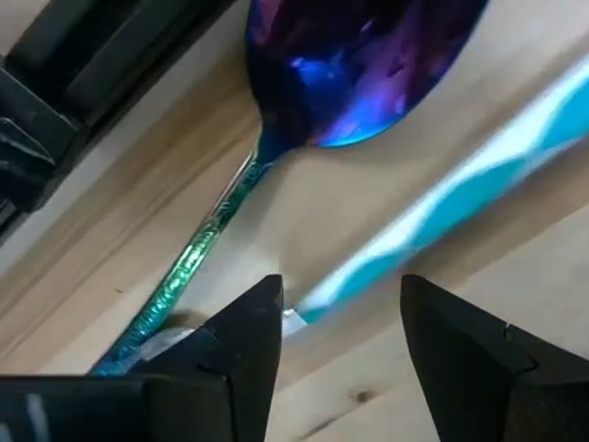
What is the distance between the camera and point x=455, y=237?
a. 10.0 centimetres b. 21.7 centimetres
a
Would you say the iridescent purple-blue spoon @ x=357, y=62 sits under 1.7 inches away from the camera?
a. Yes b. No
b
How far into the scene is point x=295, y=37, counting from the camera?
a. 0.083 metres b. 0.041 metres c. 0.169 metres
a
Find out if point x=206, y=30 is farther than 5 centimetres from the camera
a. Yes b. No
a
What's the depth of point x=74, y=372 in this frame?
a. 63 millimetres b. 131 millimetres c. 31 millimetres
b
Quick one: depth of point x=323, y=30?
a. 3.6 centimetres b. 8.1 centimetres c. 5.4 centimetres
b
